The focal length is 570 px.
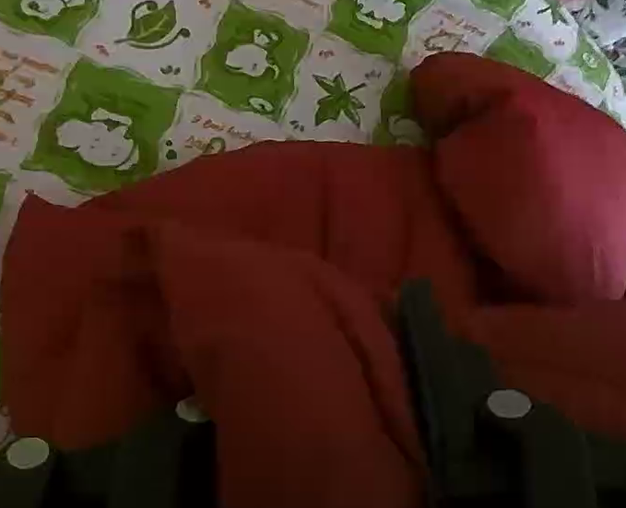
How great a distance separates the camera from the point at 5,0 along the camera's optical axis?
0.157m

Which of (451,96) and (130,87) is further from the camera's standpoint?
(451,96)

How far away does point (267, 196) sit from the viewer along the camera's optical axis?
0.546 feet

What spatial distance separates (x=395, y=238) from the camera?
0.180 m

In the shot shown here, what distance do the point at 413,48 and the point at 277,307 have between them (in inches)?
7.05

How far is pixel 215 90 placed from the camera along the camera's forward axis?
0.198 metres

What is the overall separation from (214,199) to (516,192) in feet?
0.339

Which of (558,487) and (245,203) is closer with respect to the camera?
(558,487)

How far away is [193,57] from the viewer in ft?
0.637

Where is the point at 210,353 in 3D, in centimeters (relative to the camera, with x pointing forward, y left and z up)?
(9.5, 1.7, -1.7)

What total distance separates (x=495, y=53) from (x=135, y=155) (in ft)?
0.576

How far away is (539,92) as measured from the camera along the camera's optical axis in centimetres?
20.7

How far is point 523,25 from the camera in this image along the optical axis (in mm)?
244

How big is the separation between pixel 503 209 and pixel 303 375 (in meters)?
0.121

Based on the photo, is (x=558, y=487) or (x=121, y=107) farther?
(x=121, y=107)

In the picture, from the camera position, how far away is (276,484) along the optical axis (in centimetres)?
8.2

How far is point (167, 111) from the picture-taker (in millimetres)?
186

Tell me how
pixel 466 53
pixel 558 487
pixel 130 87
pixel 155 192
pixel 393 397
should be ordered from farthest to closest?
pixel 466 53
pixel 130 87
pixel 155 192
pixel 393 397
pixel 558 487

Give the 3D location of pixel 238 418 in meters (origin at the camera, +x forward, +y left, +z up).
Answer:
(0.088, 0.012, -0.027)

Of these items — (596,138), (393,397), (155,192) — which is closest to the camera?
(393,397)

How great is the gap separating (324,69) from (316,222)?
85mm

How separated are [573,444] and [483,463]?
1.3 cm

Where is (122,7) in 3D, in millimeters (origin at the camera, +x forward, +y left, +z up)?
(181, 70, 85)
